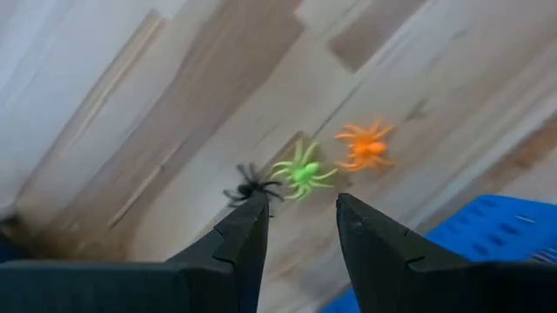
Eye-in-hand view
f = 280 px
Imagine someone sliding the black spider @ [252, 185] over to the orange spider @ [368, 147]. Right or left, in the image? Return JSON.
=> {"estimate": "right"}
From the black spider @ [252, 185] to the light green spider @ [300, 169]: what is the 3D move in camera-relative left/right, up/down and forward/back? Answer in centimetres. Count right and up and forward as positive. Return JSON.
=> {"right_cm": 2.7, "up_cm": 0.9, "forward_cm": -0.5}
